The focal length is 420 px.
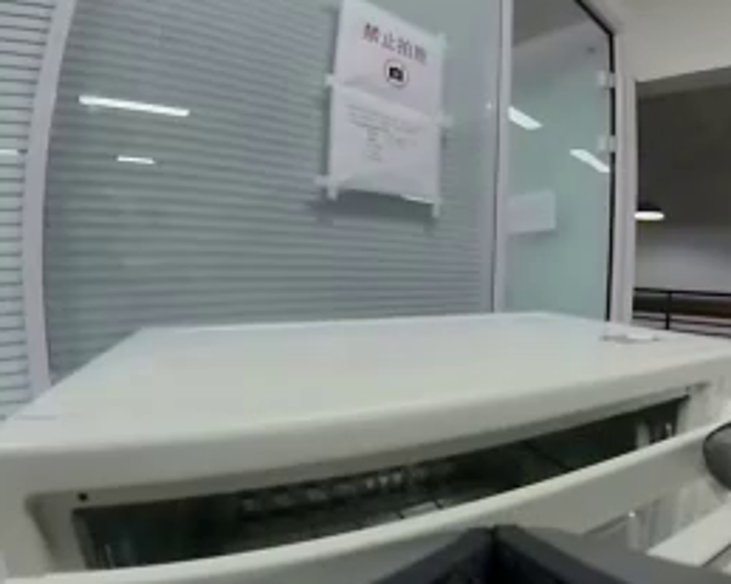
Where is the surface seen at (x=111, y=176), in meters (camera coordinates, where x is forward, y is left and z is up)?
(0.680, 0.424, 0.191)

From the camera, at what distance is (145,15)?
0.677 metres

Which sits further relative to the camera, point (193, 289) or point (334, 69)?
point (334, 69)

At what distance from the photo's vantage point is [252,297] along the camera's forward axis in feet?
2.721

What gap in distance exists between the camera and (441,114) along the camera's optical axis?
1.050 m

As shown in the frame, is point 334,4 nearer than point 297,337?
No

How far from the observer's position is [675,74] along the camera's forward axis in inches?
61.73

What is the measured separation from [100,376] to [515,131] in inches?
54.73

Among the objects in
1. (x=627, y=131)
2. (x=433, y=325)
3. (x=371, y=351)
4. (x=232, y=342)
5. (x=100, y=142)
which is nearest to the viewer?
(x=371, y=351)

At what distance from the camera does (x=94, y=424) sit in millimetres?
129

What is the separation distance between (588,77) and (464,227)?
115.8 cm

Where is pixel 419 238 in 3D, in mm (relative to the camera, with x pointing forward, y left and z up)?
(1045, -129, 134)

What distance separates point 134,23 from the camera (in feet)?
2.194

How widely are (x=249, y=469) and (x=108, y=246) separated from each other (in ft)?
2.258

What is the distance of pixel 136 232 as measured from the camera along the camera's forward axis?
710mm

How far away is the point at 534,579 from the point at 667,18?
2.513m

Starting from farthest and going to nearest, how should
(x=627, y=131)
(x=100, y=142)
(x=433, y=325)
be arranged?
1. (x=627, y=131)
2. (x=100, y=142)
3. (x=433, y=325)

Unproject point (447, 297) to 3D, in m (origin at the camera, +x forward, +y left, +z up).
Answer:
(1.109, -0.214, -0.014)

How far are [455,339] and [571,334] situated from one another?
0.328ft

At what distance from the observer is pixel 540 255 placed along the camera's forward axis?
1.452m

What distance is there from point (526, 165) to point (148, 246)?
116.4 centimetres

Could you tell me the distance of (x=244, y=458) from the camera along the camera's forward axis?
130mm

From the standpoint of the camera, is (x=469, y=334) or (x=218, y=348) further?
(x=469, y=334)
